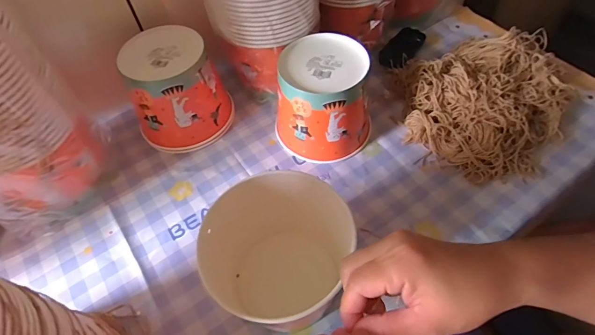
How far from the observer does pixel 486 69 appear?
618 mm

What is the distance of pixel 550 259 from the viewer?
10.53 inches

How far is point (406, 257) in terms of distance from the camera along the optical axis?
0.24m

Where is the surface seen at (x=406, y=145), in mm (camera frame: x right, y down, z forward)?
(179, -36, 608)

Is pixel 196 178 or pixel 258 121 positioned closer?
pixel 196 178

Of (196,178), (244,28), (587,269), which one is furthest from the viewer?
(196,178)

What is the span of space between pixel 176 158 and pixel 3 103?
0.26 metres

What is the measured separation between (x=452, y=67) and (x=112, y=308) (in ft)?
2.04

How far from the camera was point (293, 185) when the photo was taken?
1.419 feet

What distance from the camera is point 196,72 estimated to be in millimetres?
550

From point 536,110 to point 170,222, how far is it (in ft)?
1.99

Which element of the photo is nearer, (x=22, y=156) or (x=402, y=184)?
(x=22, y=156)

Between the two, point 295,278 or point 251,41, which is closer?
point 295,278

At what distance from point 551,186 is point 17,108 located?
713mm

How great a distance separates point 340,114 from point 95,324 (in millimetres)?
393

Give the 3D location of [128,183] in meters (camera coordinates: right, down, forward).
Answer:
(-0.273, 0.025, 0.600)

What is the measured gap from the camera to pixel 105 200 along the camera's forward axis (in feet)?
1.90

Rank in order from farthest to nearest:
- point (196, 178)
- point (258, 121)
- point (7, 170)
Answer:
point (258, 121) → point (196, 178) → point (7, 170)

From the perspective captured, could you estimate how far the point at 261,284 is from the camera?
0.49 metres

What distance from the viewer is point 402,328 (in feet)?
0.81

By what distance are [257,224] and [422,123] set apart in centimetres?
30.1

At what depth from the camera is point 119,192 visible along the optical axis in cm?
58.9

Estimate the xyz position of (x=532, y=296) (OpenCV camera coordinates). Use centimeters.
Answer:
(16.1, 8.8, 25.4)
